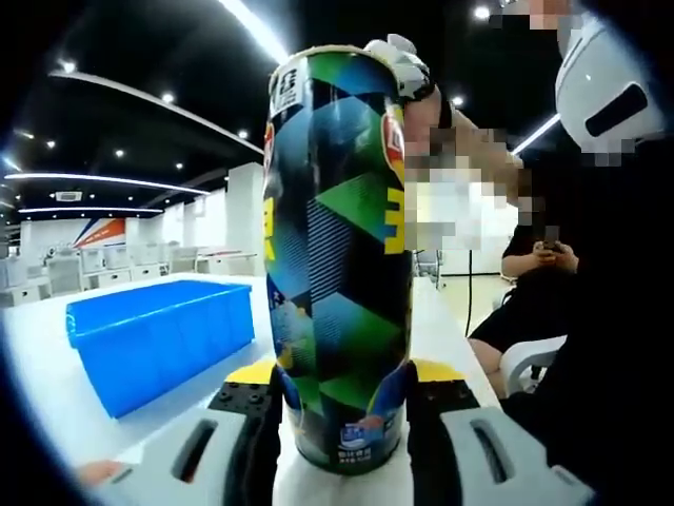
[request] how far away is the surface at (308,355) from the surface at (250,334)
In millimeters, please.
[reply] Roughly 223 mm.
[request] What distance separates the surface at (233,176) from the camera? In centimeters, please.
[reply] Depth: 416.6 cm.
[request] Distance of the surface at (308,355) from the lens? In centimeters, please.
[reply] 7.1 cm, roughly.
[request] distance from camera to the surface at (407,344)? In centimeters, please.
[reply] Its depth is about 8.1 cm.
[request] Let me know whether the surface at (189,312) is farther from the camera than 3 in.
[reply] yes
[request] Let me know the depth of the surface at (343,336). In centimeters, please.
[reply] 6.9 cm or so.
